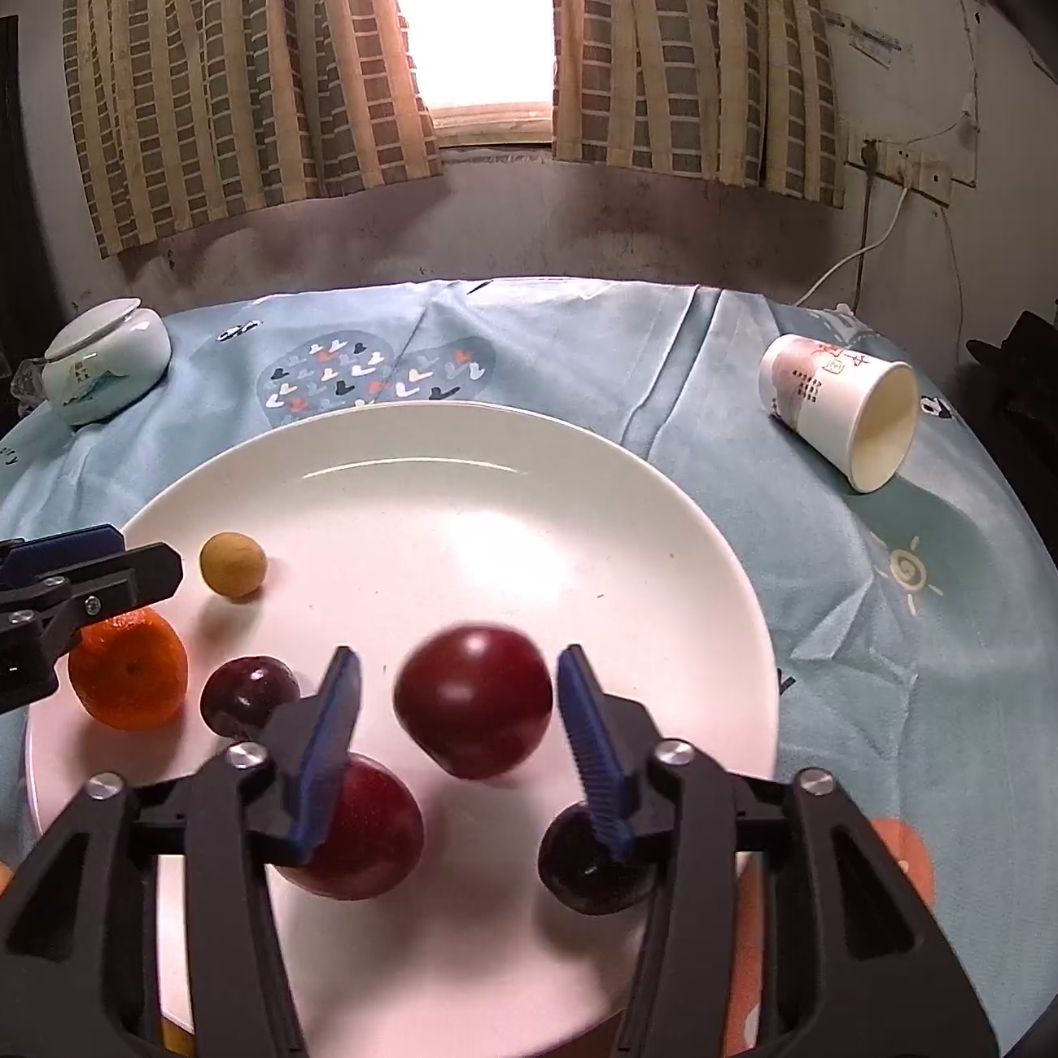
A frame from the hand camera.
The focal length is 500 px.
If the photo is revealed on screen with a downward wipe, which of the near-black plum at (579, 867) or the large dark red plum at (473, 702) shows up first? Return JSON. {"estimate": "the large dark red plum"}
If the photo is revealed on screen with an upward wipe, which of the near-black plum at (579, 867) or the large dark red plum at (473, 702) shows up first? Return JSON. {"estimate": "the near-black plum"}
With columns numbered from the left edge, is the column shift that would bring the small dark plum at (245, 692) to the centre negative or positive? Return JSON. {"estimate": "positive"}
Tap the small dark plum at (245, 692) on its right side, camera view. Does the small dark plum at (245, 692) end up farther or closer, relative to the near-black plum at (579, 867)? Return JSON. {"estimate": "farther"}
